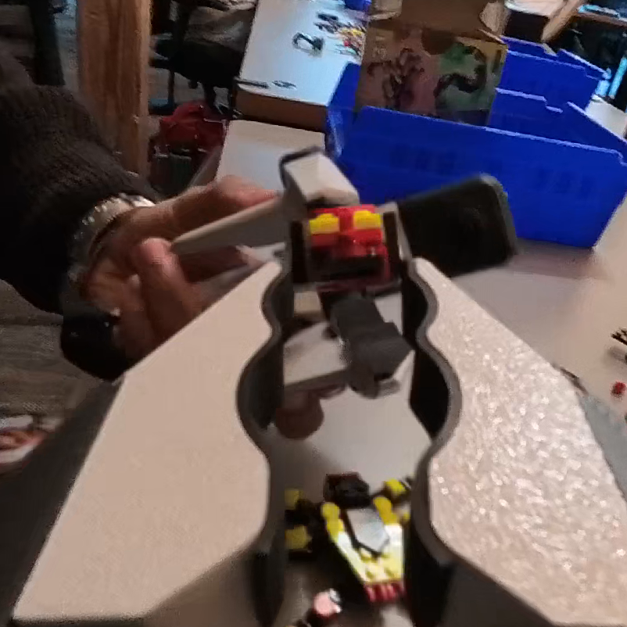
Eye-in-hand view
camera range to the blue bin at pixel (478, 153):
22.4 in.
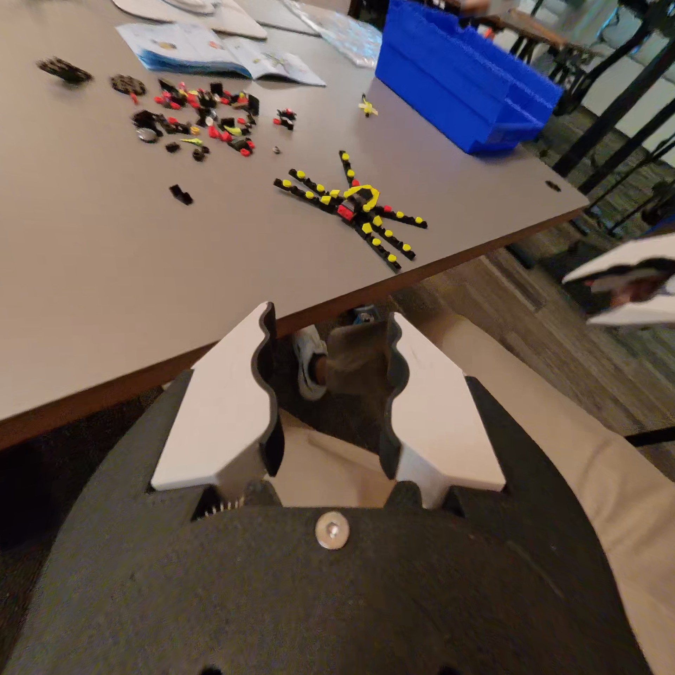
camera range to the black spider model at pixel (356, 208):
11.0 in.
